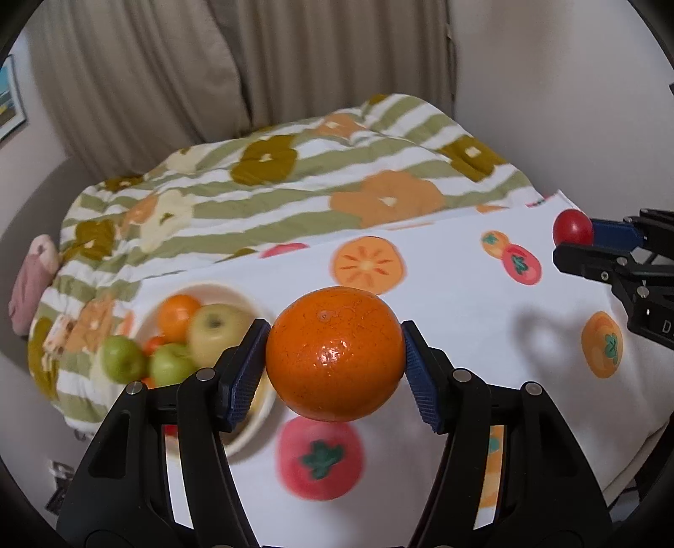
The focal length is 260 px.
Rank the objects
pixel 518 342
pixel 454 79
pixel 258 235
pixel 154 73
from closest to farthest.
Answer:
1. pixel 518 342
2. pixel 258 235
3. pixel 154 73
4. pixel 454 79

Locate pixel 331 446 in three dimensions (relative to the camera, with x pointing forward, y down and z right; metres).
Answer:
(0.176, 0.156, -0.002)

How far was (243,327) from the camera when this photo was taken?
0.200m

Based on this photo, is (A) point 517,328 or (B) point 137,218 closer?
(A) point 517,328

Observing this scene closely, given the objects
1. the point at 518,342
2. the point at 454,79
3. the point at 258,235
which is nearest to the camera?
the point at 518,342

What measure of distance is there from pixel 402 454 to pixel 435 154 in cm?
76.4

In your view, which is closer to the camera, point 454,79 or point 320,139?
point 320,139

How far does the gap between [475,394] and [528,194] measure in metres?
0.674

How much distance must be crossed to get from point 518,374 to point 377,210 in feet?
1.595

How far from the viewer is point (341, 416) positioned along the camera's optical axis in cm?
8.4

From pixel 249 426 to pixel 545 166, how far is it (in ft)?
3.538

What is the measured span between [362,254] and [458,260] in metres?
0.115

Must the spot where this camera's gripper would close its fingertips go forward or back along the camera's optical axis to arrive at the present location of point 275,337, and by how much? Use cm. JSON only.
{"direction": "back", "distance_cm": 3.5}

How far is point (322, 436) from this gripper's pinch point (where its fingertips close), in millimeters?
127

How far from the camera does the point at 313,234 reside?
0.592 metres

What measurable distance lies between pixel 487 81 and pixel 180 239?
4.344 feet

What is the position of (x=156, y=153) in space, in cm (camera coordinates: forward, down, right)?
(105.7, -56.3, -95.0)

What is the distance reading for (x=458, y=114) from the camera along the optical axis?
1.093m

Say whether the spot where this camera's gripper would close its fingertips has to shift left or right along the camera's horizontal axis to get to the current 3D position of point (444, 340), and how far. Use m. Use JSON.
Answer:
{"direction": "right", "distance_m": 0.105}

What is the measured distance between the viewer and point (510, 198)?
53.0 cm

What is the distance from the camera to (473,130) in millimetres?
1032

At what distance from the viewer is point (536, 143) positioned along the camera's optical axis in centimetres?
66.5

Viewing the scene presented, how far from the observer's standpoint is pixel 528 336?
204mm

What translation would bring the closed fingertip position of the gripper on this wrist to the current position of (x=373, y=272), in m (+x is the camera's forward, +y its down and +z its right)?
(0.156, -0.020, 0.043)

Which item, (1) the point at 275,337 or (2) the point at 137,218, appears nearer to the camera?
(1) the point at 275,337

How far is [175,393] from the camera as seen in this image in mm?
65

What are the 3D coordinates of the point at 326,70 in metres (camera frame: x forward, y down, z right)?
(0.969, -0.870, -0.037)
